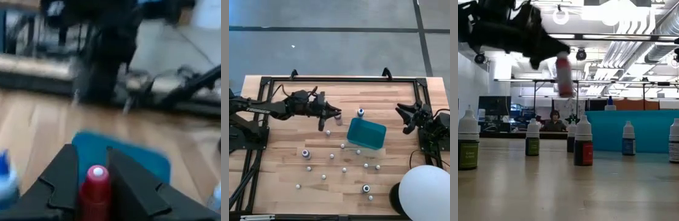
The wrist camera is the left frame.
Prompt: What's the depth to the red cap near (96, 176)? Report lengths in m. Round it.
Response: Depth: 0.09 m.

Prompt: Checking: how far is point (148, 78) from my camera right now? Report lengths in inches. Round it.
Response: Its depth is about 25 in.

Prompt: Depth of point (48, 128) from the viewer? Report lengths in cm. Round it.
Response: Close to 48 cm.

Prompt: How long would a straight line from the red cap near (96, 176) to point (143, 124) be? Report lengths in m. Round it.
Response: About 0.47 m.

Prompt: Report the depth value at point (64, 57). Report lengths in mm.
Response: I'd estimate 2097 mm.

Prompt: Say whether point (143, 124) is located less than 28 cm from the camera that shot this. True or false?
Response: False

